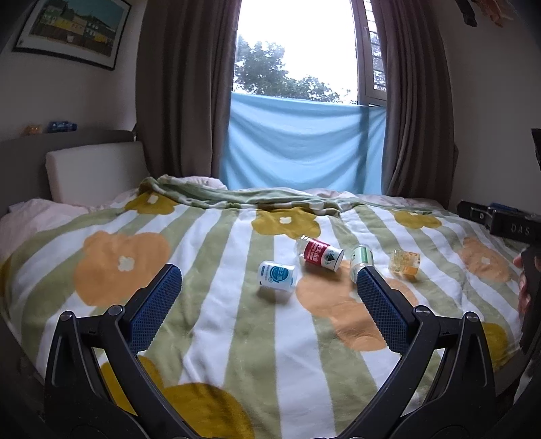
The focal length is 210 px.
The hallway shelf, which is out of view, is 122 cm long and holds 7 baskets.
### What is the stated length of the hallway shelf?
122 cm

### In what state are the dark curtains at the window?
Drawn open

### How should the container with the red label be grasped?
Close the jaws gently around its sides so that it is not crushed.

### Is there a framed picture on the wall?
Yes, a framed picture hangs on the wall at the upper left.

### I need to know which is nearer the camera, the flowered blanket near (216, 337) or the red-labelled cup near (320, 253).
The flowered blanket, it seems.

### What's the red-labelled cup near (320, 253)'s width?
I'd put it at 6.2 centimeters.

